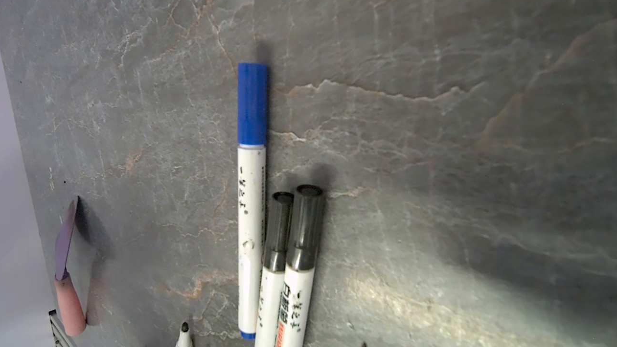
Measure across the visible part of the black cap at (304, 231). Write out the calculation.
Physical span ≈ 3.6 cm
Edge pixels: (300, 270), (311, 185)
Span in pixels = √((311 − 300)² + (270 − 185)²) = 86 px
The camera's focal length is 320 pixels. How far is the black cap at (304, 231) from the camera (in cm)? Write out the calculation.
Distance from the camera = focal length × physical span ÷ span in pixels = 320 × 3.6 ÷ 86 = 13.4 cm
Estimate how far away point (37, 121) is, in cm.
43.4
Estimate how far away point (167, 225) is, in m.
0.243
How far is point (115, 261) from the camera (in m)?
0.337
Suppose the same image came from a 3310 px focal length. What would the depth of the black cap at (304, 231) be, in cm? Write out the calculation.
Distance from the camera = focal length × physical span ÷ span in pixels = 3310 × 3.6 ÷ 86 = 138.6 cm
